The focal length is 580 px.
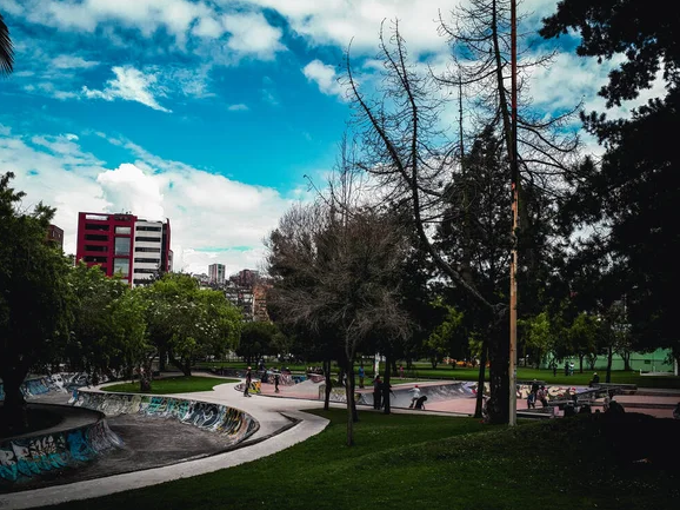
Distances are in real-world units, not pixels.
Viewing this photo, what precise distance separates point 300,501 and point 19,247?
450 inches

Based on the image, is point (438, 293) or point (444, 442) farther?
point (438, 293)

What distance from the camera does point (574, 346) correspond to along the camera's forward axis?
57323mm

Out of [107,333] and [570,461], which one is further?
[107,333]

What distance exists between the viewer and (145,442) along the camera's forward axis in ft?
79.9

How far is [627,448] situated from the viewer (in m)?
11.0

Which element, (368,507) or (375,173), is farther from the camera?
(375,173)

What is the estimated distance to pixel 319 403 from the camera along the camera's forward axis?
102 feet

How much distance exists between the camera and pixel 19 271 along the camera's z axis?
54.7 feet

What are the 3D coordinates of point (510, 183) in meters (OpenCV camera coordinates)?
(5.03, -2.12, 17.10)

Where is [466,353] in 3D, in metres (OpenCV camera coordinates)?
(13.78, 10.76, 62.97)

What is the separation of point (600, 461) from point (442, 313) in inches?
541

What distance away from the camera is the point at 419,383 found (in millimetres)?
46318

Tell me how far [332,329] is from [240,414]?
24.9 ft

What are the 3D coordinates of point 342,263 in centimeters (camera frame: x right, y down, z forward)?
(9, 25, 1772)

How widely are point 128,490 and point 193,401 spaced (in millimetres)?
20304

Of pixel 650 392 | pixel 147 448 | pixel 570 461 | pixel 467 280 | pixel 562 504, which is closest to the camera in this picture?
pixel 562 504

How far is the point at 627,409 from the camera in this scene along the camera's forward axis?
2918 centimetres

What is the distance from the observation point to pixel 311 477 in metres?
11.9

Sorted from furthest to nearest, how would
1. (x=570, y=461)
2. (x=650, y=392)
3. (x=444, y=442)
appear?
(x=650, y=392), (x=444, y=442), (x=570, y=461)

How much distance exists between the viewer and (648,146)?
9.51m

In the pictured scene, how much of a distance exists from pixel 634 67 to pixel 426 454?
29.2ft

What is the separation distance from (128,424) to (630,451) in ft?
81.7
